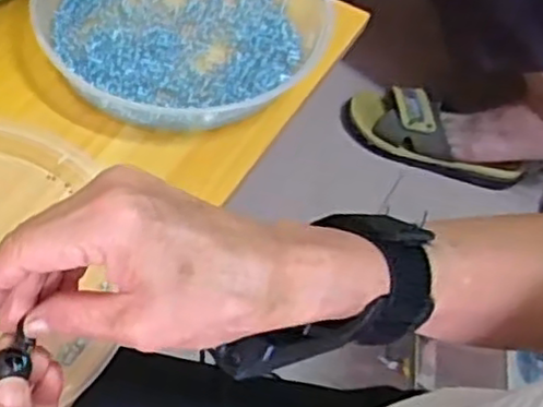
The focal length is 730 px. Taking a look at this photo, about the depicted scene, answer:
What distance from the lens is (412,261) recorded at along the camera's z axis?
1.049ft

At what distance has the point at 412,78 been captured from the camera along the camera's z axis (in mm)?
1438

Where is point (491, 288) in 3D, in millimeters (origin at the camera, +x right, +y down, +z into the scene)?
(85, 36, 347)

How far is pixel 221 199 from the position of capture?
1.805 ft

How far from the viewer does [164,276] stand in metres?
0.266

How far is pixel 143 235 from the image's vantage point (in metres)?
0.261

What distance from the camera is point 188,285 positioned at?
269mm

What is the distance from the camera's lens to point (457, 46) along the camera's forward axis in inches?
46.72

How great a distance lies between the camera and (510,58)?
1190 millimetres

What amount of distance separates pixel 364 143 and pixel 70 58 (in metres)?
0.720

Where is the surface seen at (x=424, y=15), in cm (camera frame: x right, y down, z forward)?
(24.8, -33.6, 146.3)

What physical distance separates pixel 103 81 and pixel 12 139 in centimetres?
8.6

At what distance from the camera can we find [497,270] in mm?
350

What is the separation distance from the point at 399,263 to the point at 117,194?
12.0 cm

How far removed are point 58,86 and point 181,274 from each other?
1.074ft

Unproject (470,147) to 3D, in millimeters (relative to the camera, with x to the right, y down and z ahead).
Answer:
(264, -79, 1197)

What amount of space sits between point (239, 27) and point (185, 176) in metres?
0.144
